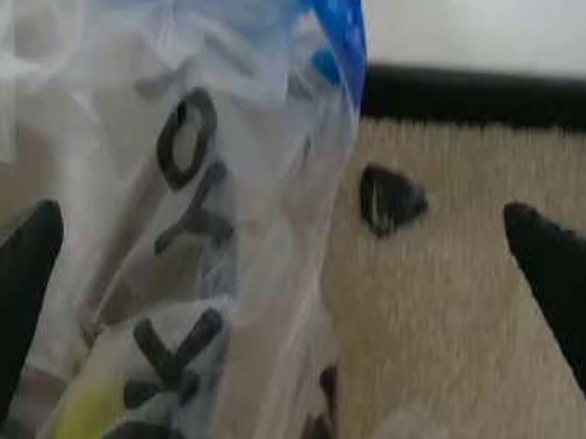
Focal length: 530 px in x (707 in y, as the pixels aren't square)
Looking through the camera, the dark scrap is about 46.7 cm away.
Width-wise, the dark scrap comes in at 5.3 cm.
